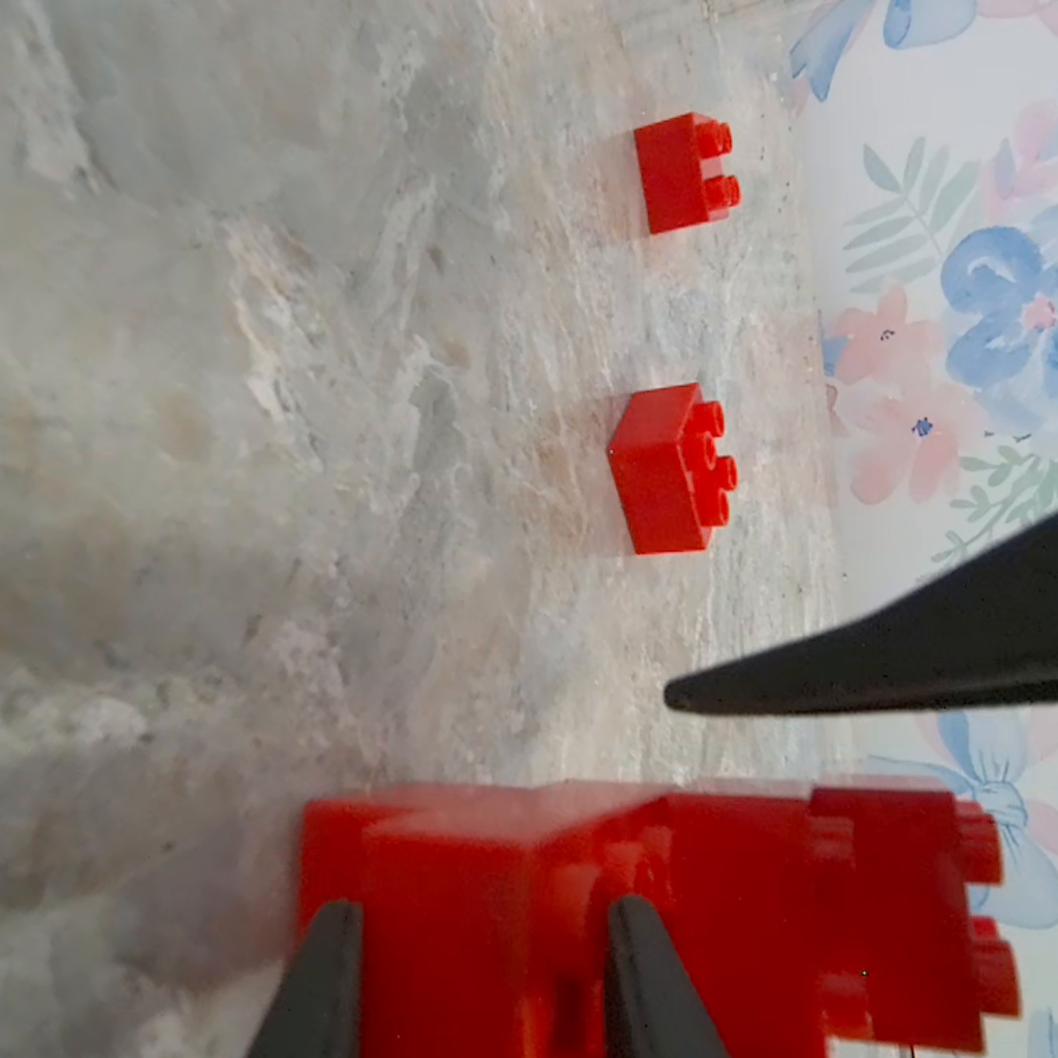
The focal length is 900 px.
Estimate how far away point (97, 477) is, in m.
0.097
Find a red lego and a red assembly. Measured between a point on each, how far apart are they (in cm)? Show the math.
Red lego: pixel (667, 469), depth ≈ 23.0 cm
Red assembly: pixel (801, 888), depth ≈ 11.7 cm
Offset in the image plane ≈ 4.6 cm
Depth offset = 23.0 - 11.7 = 11.3 cm
Straight-line distance = √(offset in the image plane² + depth offset²) = √(4.6² + 11.3²) = 12.2 cm
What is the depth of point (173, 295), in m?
0.109
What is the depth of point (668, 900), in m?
0.116
